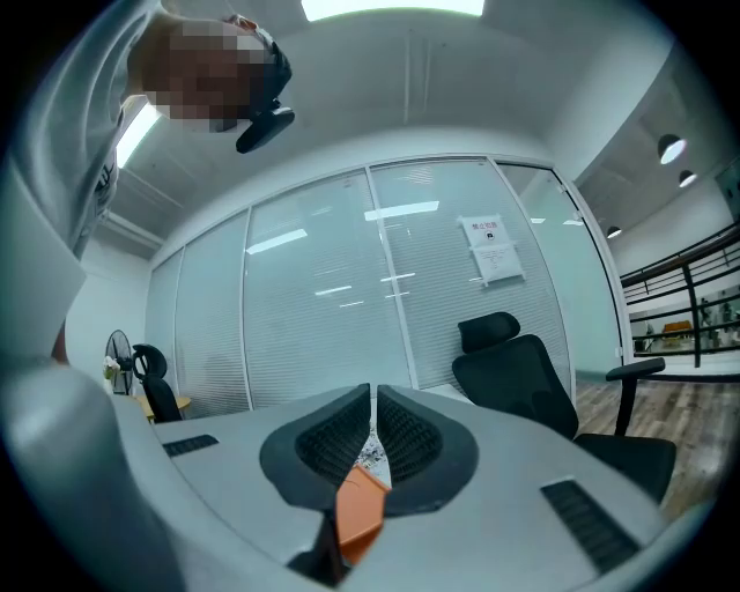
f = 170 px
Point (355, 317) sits 104.5 cm from the camera.
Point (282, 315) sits 111.1 cm from the camera.
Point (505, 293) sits 97.7 cm from the camera.
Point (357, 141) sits 145.3 cm from the camera.
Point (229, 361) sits 110.2 cm from the camera.
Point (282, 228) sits 128.1 cm from the camera.
